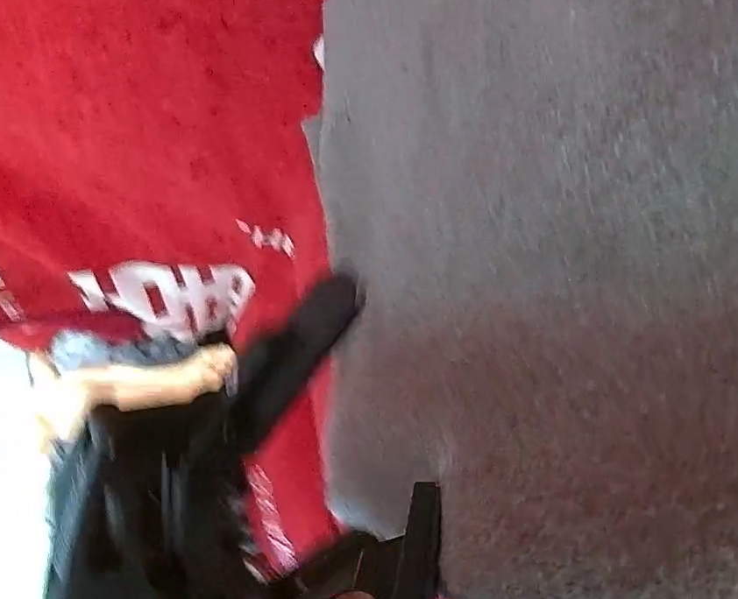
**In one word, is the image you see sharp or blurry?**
Blurry

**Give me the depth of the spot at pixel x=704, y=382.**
Roughly 82 mm.

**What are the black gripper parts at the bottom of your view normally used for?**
They are used for grasping and holding objects.

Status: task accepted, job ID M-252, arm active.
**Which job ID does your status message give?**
Job ID M-252

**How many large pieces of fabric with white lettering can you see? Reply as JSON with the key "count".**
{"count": 1}

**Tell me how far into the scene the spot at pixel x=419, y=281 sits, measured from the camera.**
Looks like 178 mm.

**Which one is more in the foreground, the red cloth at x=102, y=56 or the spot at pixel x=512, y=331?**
The spot at pixel x=512, y=331 is closer to the camera.

